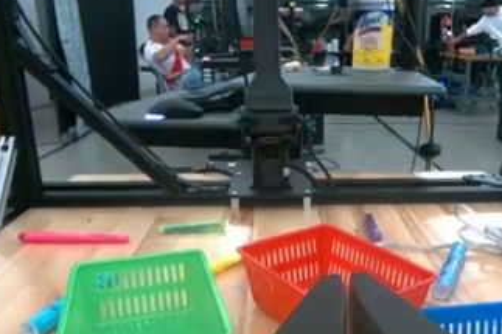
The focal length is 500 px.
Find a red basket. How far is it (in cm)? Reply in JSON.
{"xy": [297, 257], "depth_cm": 50.9}
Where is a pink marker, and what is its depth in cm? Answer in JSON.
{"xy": [34, 236], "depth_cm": 63.1}
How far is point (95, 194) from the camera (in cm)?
76.3
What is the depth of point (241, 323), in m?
0.46
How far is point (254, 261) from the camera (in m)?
0.45
